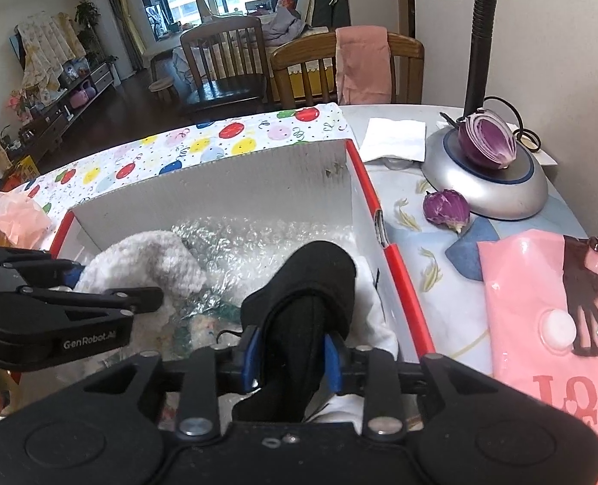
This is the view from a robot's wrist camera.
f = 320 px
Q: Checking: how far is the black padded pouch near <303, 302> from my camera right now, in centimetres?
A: Approximately 13.4 cm
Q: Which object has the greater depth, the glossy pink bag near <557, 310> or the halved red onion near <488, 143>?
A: The halved red onion
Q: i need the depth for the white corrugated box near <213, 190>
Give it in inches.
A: Approximately 10.7 in
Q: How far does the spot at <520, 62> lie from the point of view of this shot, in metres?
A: Approximately 0.388 m
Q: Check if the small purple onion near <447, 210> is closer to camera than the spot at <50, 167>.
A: Yes
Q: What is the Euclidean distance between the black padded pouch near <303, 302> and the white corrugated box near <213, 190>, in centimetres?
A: Approximately 17.4 cm
